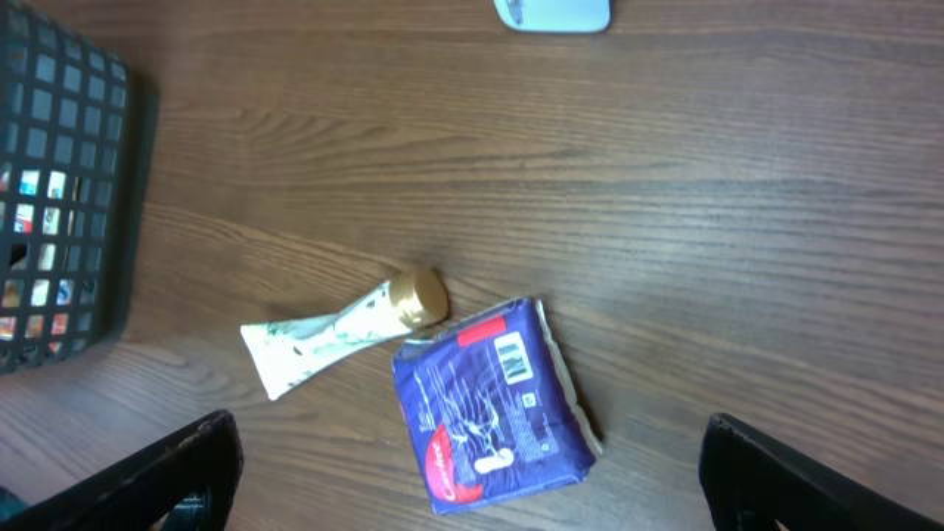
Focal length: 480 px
What's the along-axis gap between the gripper tips and the purple pack @ 506,444? -> 176 millimetres.
The purple pack @ 506,444 sideways from the fingers: how far? -> 26 millimetres to the right.
